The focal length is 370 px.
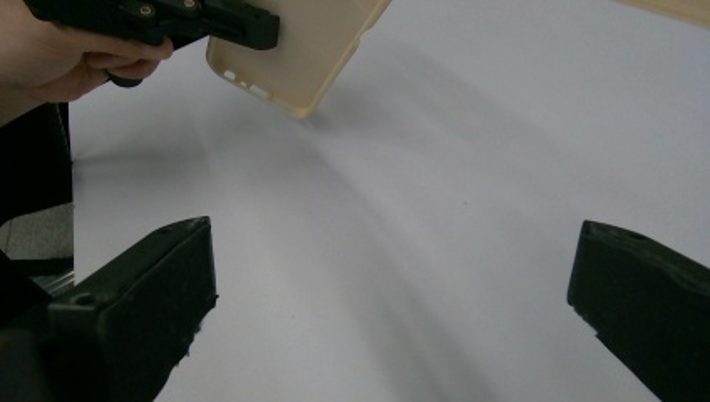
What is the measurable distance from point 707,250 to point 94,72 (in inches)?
14.39

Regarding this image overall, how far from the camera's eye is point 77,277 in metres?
0.27

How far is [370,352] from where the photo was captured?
0.19m

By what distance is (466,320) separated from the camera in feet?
0.62

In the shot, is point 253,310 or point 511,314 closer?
point 511,314

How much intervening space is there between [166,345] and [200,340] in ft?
0.57

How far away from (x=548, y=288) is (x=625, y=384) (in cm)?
4.9

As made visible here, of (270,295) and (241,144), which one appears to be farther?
(241,144)

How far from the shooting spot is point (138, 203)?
0.31m

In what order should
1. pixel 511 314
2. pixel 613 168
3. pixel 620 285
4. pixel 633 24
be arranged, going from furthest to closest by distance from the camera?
pixel 633 24 > pixel 613 168 > pixel 511 314 > pixel 620 285

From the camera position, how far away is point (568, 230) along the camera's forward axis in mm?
204

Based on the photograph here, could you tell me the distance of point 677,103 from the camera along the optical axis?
23.6cm

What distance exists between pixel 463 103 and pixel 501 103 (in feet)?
0.09

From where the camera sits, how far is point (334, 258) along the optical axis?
23.1 cm

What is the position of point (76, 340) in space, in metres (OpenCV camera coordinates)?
(-0.041, 0.021, 0.054)

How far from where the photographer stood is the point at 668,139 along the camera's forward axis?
0.22m

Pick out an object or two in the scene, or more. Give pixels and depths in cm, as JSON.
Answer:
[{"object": "case", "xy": [302, 51], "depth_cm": 22.7}]

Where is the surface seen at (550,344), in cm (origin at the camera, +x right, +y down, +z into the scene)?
(9.4, 6.9, 17.3)
